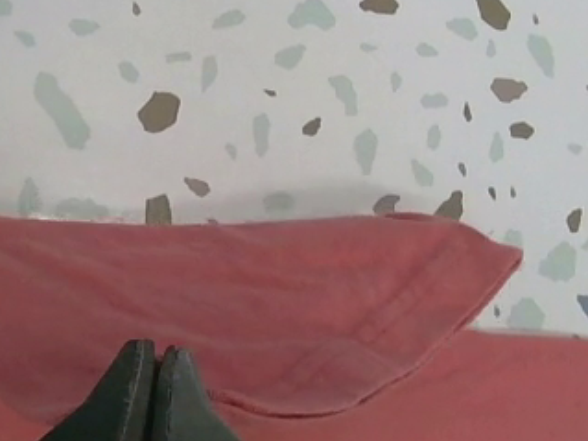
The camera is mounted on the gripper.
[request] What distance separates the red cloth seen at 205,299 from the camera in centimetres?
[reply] 27 centimeters
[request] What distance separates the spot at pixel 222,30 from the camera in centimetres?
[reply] 30 centimeters
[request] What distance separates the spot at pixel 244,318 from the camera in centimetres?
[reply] 27 centimeters
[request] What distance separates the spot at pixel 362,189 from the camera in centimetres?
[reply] 32 centimeters
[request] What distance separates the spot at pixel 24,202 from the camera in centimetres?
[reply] 26 centimeters
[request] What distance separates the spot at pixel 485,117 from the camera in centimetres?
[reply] 35 centimeters
